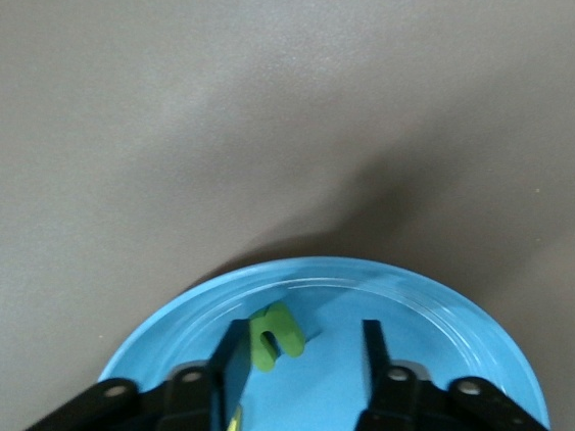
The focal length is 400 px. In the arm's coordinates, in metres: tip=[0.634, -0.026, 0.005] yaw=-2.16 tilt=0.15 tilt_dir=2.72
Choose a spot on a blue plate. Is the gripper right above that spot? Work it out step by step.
Blue plate: pixel (460, 329)
Going straight down, the gripper lands at: (305, 332)
Gap right in the picture ≈ 0.065 m
Gap up in the picture ≈ 0.003 m
Picture right, in the arm's axes = (cos(yaw), sin(yaw)) = (cos(-2.16), sin(-2.16)) = (-0.556, -0.831)
Picture up, in the arm's axes = (-sin(yaw), cos(yaw)) = (0.831, -0.556)
Move = gap right × picture right + gap up × picture up = 0.065 × (-0.556, -0.831) + 0.003 × (0.831, -0.556) = (-0.034, -0.056) m
Goal = tip + move = (0.634, -0.026) + (-0.034, -0.056) = (0.600, -0.082) m
Distance to move = √((-0.034)² + (-0.056)²) = 0.066 m
Lined up (within 0.02 m)? 0.066 ≥ 0.02, so no
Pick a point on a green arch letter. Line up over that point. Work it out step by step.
Green arch letter: pixel (287, 334)
Going straight down, the gripper lands at: (305, 332)
Gap right in the picture ≈ -0.007 m
Gap up in the picture ≈ 0.001 m
Picture right, in the arm's axes = (cos(yaw), sin(yaw)) = (cos(-2.16), sin(-2.16)) = (-0.556, -0.831)
Picture up, in the arm's axes = (-sin(yaw), cos(yaw)) = (0.831, -0.556)
Move = gap right × picture right + gap up × picture up = -0.007 × (-0.556, -0.831) + 0.001 × (0.831, -0.556) = (0.005, 0.005) m
Goal = tip + move = (0.634, -0.026) + (0.005, 0.005) = (0.639, -0.021) m
Distance to move = √(0.005² + 0.005²) = 0.007 m
Lined up before moving (within 0.02 m)? 0.007 < 0.02, so yes
